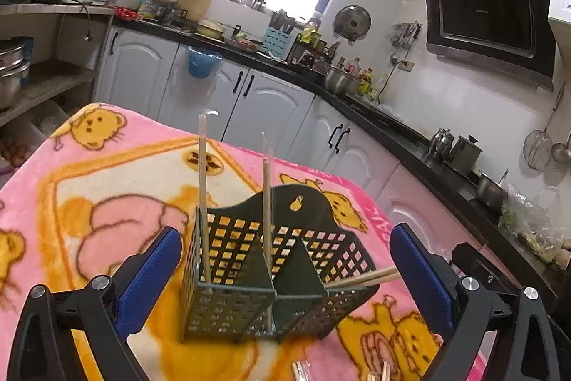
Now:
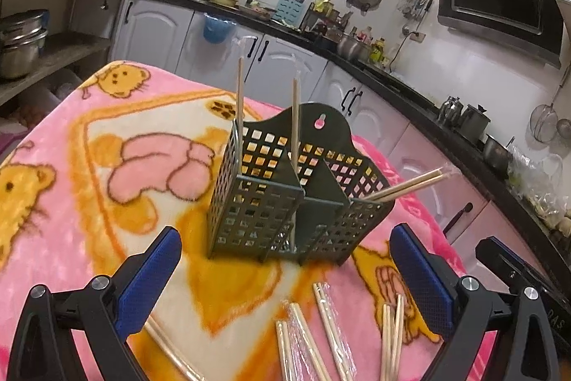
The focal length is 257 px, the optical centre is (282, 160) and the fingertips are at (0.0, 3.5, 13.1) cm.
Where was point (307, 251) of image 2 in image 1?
[285, 332]
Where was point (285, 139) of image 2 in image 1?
[257, 224]
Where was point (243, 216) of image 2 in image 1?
[214, 307]
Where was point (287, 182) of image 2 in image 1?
[256, 282]
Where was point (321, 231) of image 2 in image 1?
[299, 317]
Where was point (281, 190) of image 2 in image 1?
[250, 292]
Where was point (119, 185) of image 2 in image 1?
[88, 259]
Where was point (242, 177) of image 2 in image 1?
[205, 284]
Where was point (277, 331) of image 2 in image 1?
out of view
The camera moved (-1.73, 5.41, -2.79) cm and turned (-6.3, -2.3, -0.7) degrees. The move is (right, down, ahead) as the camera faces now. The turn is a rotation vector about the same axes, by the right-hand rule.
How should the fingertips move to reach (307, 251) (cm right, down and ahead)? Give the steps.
Match in image 1: (285, 332)
Lens distortion: too large to triangulate
Estimated depth ≈ 27.3 cm
Right of the camera ≈ 2.8 cm
Down from the camera ≈ 10.1 cm
From the fingertips = (right, down, depth) - fingertips = (2.8, 10.1, 27.3) - (0.0, 3.5, 13.1) = (2.8, 6.6, 14.2) cm
Between the fingers? no
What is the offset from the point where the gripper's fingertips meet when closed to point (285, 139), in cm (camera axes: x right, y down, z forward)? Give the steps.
Match in image 1: (257, 224)
Lens distortion: small
Without the rotation = (257, 224) rotated by (6.3, 2.3, 0.7) degrees = (267, 194)
Shift in y = 194 - 139 = 55 px
Pixels from centre = 194 - 160 = 34 px
Depth = (focal length × move down - pixels from centre × move ahead) / shift = (257 × 5.41 - 34 × (-2.79)) / 55 = (1390.37 - (-94.86)) / 55 = 1485.23 / 55 = 27.0 cm
Right of the camera = (x - centre x) × depth / focal length = (285 - 282) × 27.0 / 257 = 0.3 cm
Down from the camera = (y - centre y) × depth / focal length = (139 - 160) × 27.0 / 257 = -2.2 cm
From the fingertips = (right, down, depth) - fingertips = (0.3, -2.2, 27.0) - (0.0, 3.5, 13.1) = (0.3, -5.7, 13.9) cm
Between the fingers? no
